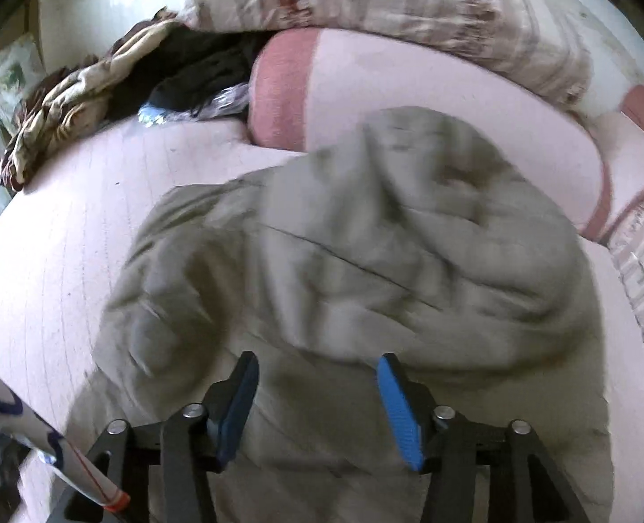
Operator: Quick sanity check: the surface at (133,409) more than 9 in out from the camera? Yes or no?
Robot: No.
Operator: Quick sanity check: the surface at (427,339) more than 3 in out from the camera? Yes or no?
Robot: Yes.
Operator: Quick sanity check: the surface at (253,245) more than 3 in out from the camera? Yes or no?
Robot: Yes.
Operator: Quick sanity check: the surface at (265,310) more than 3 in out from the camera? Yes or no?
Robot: Yes.
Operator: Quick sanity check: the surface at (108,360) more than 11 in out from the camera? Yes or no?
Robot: No.
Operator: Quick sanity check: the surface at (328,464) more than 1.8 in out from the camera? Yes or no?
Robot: Yes.
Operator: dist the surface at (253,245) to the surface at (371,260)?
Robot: About 2.7 in.
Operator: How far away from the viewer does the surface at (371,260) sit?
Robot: About 5.7 in.
